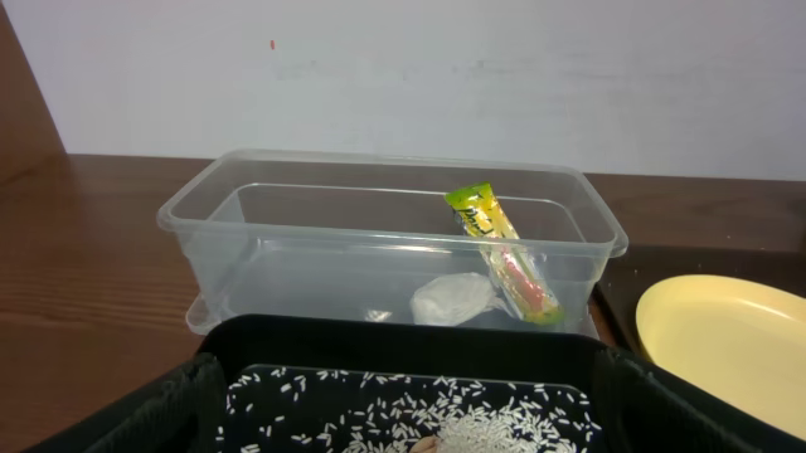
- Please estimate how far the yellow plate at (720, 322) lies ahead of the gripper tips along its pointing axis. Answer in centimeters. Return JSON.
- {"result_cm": 19.6}
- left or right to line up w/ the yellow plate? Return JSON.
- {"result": "right"}
